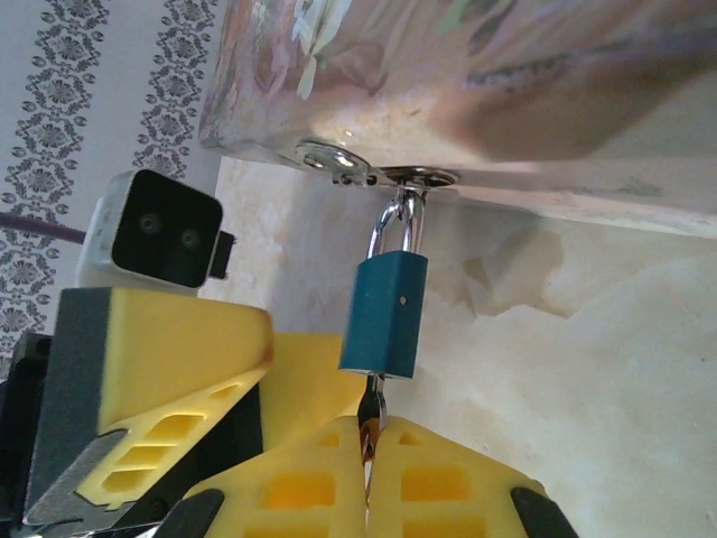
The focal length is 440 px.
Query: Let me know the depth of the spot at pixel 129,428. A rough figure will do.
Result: I'd say 9 centimeters.
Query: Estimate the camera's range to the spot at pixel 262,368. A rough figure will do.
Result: The depth is 10 centimeters.
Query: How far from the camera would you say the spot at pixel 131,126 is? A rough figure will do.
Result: I'd say 61 centimeters.
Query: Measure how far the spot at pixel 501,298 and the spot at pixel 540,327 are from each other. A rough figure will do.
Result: roughly 2 centimeters
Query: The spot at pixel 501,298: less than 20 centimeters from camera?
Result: Yep.
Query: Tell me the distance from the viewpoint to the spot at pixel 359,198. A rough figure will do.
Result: Estimated at 24 centimeters.
